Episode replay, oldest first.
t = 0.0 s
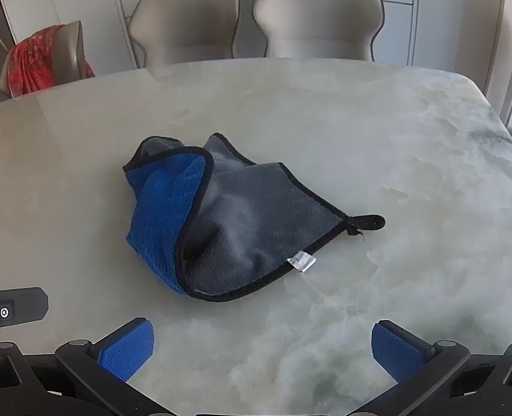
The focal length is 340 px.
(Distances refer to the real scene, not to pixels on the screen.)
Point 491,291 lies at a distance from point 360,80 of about 46.3 centimeters.
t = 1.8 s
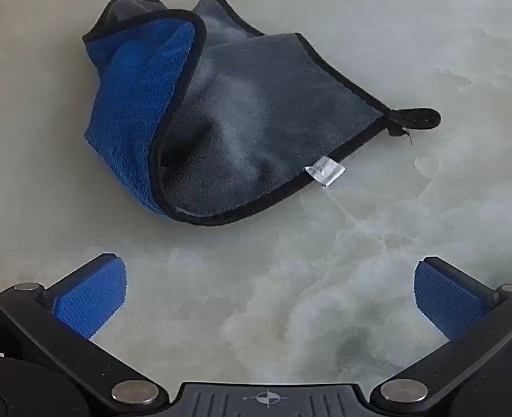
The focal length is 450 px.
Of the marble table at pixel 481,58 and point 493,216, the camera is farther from the marble table at pixel 481,58.
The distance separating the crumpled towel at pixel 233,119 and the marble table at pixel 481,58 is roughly 23.2 centimeters.
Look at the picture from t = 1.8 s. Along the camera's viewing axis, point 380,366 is 23.9 centimeters out.
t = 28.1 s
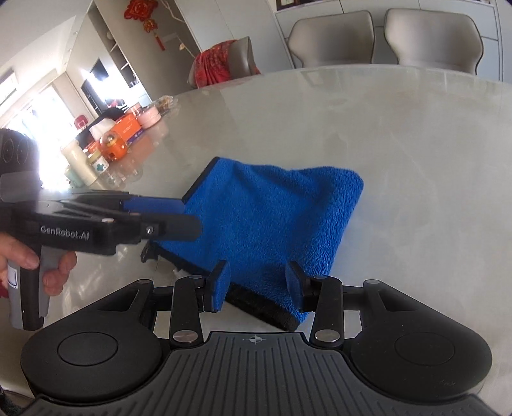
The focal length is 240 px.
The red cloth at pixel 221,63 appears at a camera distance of 111.0 centimeters.
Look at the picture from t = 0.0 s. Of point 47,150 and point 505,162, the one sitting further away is point 47,150.
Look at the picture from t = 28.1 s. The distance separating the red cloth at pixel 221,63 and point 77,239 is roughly 130.5 centimeters.
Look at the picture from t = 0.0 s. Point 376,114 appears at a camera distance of 50.6 centimeters.
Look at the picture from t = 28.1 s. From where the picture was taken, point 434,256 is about 15.0 centimeters away.
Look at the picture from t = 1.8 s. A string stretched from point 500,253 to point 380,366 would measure 10.7 centimeters.
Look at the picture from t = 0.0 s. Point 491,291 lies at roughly 26.8 centimeters from the camera.
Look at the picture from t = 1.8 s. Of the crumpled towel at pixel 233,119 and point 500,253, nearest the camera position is point 500,253.
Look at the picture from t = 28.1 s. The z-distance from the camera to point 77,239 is 10.2 centimeters.
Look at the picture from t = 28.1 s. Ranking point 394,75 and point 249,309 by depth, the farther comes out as point 394,75.
